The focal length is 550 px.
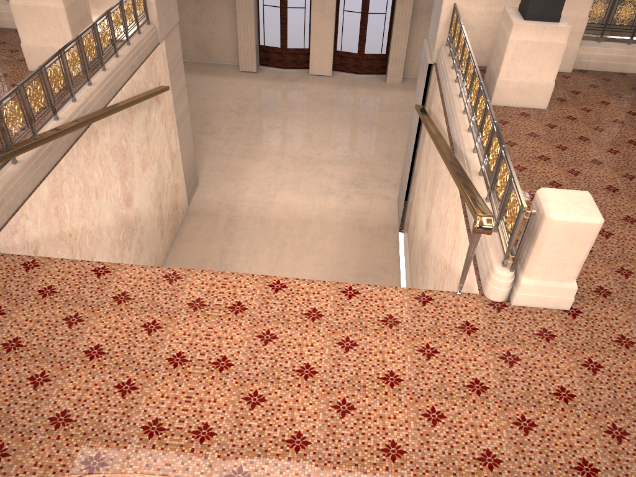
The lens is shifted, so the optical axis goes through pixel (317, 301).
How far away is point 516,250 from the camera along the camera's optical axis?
14.0 ft

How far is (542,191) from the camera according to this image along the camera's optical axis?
390 cm

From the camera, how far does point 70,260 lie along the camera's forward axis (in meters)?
4.38

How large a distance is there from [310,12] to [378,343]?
12980 mm

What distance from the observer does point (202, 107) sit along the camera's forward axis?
43.5 feet

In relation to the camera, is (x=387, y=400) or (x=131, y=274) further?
(x=131, y=274)

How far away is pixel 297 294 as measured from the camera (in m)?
4.20

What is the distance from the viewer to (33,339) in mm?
3761

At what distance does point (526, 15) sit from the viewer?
20.6 ft

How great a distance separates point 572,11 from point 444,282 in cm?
450

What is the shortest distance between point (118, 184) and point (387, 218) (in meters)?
5.02

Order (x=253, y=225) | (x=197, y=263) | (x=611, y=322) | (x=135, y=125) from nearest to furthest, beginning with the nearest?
(x=611, y=322), (x=135, y=125), (x=197, y=263), (x=253, y=225)

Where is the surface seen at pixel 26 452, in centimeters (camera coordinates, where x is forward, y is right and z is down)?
(314, -167, 87)

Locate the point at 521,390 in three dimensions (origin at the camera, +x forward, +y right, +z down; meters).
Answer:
(3.61, 1.34, 0.59)

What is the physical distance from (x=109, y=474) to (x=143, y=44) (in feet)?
20.8

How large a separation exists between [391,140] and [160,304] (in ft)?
31.5

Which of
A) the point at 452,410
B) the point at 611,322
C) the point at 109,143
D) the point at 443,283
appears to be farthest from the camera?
the point at 109,143

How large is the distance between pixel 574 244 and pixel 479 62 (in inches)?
198

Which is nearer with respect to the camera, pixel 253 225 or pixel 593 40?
pixel 253 225

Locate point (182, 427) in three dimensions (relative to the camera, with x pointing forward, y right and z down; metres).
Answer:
(3.30, -0.81, 0.76)

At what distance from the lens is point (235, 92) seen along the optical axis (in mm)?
13953

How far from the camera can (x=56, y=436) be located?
127 inches

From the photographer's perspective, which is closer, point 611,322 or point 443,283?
point 611,322
